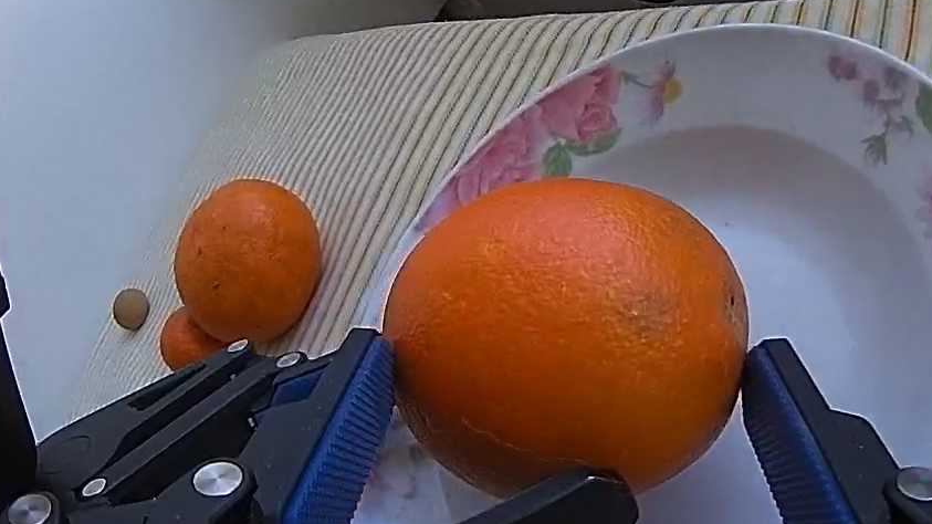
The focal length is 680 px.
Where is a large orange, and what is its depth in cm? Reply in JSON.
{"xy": [566, 321], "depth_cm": 10.3}
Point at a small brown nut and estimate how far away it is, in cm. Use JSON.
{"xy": [129, 311], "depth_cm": 36.7}
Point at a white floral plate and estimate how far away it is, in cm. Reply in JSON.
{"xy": [879, 236], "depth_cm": 13.7}
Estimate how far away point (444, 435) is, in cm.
10.9
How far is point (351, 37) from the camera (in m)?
0.389
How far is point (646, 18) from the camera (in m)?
0.248
